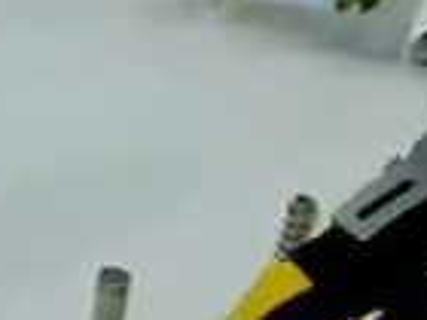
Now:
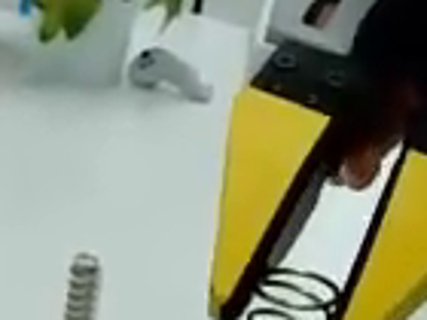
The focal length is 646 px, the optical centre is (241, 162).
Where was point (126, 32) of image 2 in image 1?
[413, 12]
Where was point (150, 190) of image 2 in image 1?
out of view
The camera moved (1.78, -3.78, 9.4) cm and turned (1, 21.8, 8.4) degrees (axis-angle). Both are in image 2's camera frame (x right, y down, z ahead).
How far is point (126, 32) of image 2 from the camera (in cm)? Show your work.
Match in image 1: (413, 12)
Lens distortion: too large to triangulate
Depth by eye: about 84.2 cm
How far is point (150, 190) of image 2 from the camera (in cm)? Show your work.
Match in image 1: out of view, so can't triangulate
Depth by eye: about 53.6 cm
